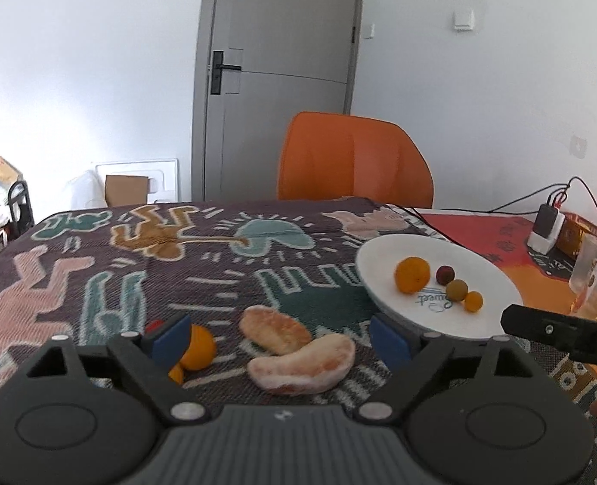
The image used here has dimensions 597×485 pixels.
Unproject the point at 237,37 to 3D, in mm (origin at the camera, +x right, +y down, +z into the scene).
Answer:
(-295, -1041, 1362)

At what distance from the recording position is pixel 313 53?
59.96 inches

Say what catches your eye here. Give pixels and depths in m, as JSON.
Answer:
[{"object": "orange chair", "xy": [353, 160], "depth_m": 0.871}, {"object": "cart", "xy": [16, 205], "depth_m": 1.184}, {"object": "white plate", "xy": [484, 271], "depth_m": 0.360}, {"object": "dark red fruit", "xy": [443, 275], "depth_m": 0.364}, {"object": "small orange fruit", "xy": [473, 301], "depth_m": 0.316}]

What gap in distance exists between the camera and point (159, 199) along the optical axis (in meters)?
1.583

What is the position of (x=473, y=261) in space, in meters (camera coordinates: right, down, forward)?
(0.231, 0.024, 0.378)

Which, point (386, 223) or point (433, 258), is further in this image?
point (386, 223)

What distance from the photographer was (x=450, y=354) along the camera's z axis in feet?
0.274

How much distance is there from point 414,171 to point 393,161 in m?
0.069

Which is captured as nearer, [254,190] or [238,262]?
[238,262]

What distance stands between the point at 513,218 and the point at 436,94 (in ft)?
2.078

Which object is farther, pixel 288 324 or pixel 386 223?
pixel 386 223

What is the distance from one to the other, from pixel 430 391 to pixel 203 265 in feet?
1.035

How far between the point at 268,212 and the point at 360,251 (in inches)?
8.29

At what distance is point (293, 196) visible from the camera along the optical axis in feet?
2.465

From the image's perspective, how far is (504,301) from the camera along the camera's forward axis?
0.305m

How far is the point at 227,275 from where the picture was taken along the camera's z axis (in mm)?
343

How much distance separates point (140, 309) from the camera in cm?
27.0

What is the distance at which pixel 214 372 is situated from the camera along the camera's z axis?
226mm
